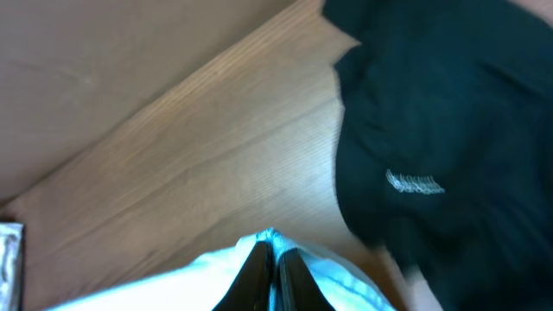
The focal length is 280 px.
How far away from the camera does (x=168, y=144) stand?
49.6 cm

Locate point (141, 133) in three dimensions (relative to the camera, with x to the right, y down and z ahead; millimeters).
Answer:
(-249, -39, 524)

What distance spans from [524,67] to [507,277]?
0.214 metres

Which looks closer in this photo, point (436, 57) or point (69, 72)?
point (436, 57)

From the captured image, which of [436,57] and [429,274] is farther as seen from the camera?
[436,57]

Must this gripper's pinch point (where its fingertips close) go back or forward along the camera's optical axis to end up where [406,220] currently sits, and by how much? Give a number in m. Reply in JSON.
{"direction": "forward", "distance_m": 0.216}

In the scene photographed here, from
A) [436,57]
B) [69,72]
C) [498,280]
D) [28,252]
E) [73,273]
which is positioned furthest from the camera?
[28,252]

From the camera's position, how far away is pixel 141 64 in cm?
42.4

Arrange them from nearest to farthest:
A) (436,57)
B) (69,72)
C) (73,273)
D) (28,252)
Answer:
1. (436,57)
2. (69,72)
3. (73,273)
4. (28,252)

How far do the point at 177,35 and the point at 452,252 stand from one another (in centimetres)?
44.2

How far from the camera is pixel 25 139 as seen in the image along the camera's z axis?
1.537ft

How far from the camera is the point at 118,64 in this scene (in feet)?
1.324

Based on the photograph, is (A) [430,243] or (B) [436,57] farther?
(B) [436,57]

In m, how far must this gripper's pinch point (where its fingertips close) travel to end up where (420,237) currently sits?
0.268

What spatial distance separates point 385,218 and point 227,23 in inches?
13.90

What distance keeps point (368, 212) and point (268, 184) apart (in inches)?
5.78

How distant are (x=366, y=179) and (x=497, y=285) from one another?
162 mm

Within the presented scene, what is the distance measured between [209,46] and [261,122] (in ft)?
0.505

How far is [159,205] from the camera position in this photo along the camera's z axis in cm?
48.8

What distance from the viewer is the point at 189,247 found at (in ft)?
1.487

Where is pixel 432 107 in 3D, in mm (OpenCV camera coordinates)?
(179, -53, 315)

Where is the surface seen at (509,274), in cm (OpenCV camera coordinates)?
(23.4, 11.9, 27.6)

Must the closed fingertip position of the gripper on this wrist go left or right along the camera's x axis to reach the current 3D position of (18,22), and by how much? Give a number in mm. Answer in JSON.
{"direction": "left", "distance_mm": 263}

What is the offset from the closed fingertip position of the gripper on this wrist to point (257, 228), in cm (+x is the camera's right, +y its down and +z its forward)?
(-2.5, 7.4, 31.7)

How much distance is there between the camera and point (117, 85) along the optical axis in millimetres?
443

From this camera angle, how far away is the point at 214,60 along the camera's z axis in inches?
18.86

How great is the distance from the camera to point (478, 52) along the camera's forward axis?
306 mm
